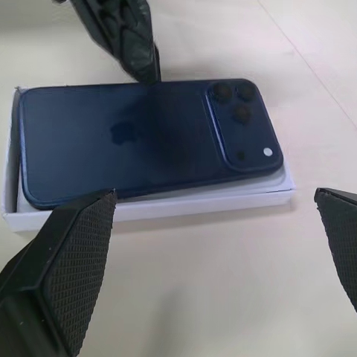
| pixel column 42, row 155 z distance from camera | 7 inches |
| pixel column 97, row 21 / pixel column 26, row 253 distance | 5 inches |
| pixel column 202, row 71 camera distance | 10 inches |
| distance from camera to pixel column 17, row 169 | 7 inches |
